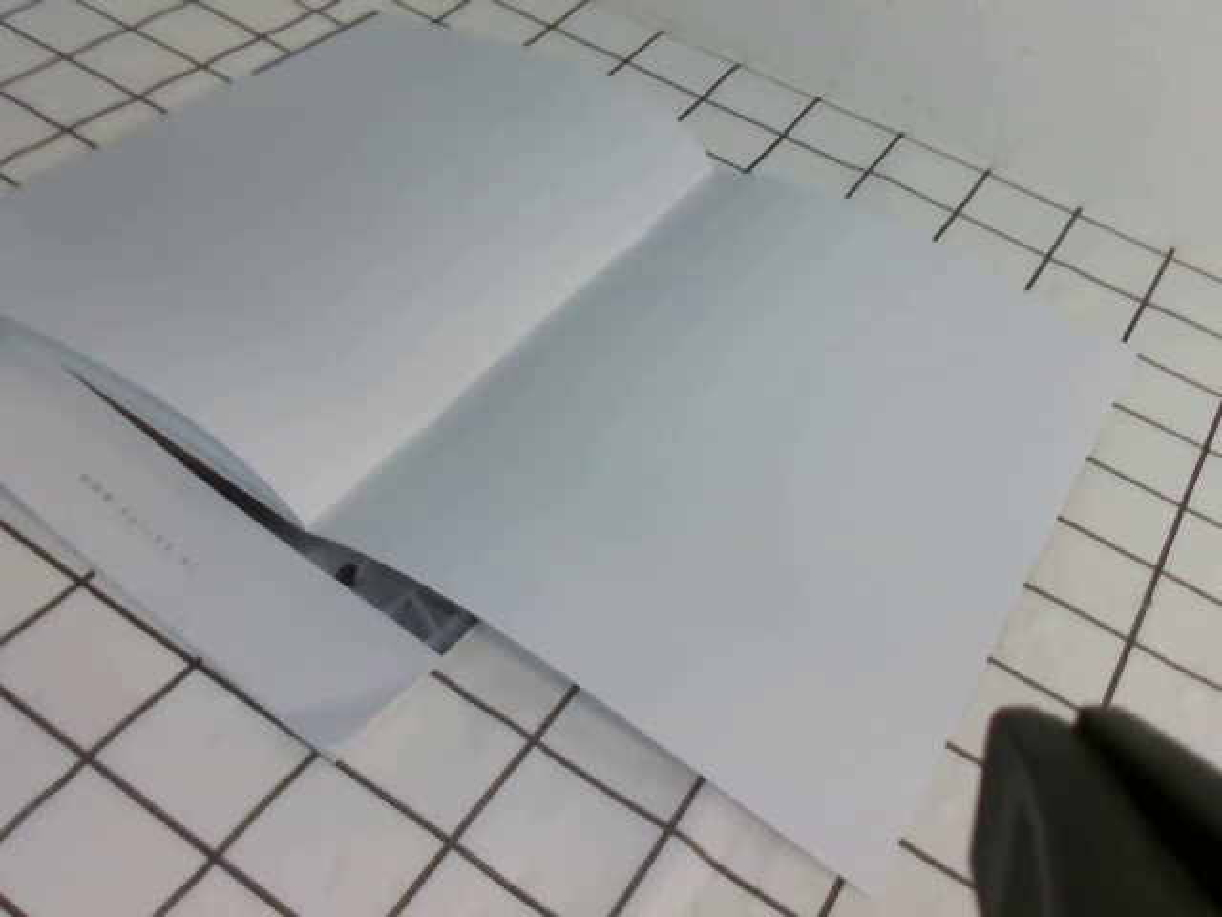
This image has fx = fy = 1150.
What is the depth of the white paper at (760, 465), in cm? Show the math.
Actual size ~ 21.0 cm
Edges: (545, 324), (1001, 624)
Apparent size = sqrt((1001 - 545)**2 + (624 - 324)**2) = 546 px
Distance from the camera = focal length * actual size / apparent size = 1150 * 21.0 / 546 = 44.2 cm
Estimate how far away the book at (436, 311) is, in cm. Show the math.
Actual size ~ 41.5 cm
Edges: (124, 140), (1001, 622)
Apparent size = sqrt((1001 - 124)**2 + (622 - 140)**2) = 1001 px
Distance from the camera = focal length * actual size / apparent size = 1150 * 41.5 / 1001 = 47.7 cm
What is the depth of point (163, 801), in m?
0.327
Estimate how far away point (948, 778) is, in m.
0.365
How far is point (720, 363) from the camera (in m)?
0.468
